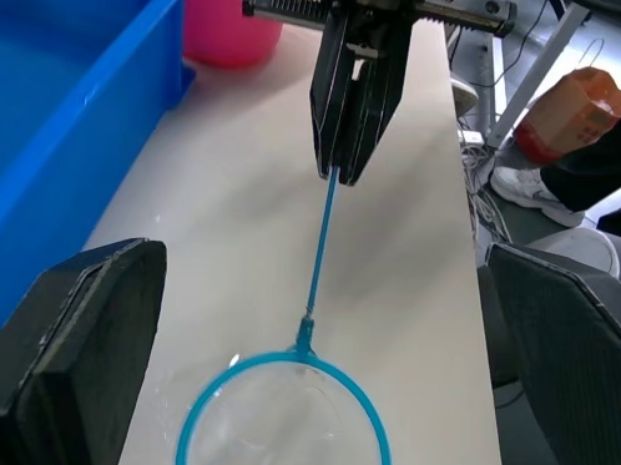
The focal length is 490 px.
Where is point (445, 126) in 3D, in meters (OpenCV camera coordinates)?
(0.111, -0.087, 0.400)

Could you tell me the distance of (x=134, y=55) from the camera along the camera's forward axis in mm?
226

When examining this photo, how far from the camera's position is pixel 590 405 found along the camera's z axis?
0.066 metres

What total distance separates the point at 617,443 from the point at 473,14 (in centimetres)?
18.5

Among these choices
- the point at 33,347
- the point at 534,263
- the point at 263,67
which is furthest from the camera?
the point at 263,67

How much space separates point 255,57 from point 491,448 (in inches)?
11.51

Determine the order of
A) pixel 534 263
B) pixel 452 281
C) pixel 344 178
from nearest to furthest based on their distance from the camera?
pixel 534 263 < pixel 344 178 < pixel 452 281

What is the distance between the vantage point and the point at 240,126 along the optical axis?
1.131ft

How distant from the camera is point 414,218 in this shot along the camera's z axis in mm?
315

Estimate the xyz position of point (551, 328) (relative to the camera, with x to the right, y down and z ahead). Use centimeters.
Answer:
(3.8, 1.5, 7.6)

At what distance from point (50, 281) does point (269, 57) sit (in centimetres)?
36.5

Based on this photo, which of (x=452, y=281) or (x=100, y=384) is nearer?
(x=100, y=384)

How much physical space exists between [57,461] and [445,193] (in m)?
0.310

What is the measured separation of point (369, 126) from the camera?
193 millimetres

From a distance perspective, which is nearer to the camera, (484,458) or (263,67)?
(484,458)

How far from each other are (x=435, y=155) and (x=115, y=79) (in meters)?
0.237

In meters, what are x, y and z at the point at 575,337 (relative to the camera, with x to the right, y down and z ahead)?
(0.038, 0.015, 0.070)

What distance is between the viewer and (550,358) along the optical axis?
7.6cm

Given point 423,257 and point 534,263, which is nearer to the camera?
point 534,263

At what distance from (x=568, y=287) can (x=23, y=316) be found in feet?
0.250

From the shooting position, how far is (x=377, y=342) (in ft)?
0.814

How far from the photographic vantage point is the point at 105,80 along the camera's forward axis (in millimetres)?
206

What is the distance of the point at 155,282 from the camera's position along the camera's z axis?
93 millimetres
